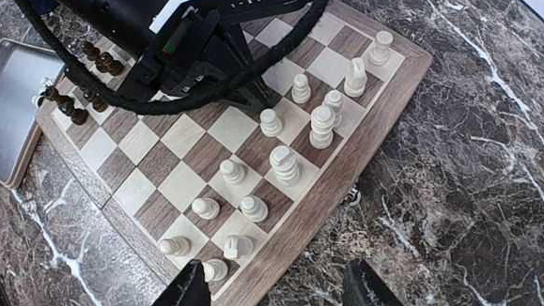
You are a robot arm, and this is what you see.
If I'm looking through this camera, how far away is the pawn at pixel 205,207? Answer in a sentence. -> From the lens, the pawn at pixel 205,207 is about 21.9 cm away.
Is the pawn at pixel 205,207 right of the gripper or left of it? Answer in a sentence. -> From the hand's current position, the pawn at pixel 205,207 is to the left.
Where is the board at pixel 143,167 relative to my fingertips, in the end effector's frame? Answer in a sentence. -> Using the gripper's own axes, the move from the fingertips to the board at pixel 143,167 is 10.9 cm left, 6.0 cm down and 14.1 cm forward.
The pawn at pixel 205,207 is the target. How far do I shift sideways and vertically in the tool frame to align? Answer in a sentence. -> The in-plane displacement from the gripper axis to the pawn at pixel 205,207 amounts to 5.0 cm left and 6.9 cm down.
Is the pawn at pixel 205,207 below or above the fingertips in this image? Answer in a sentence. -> In the image, the pawn at pixel 205,207 is above the fingertips.
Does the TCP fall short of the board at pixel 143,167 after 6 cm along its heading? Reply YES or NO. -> YES
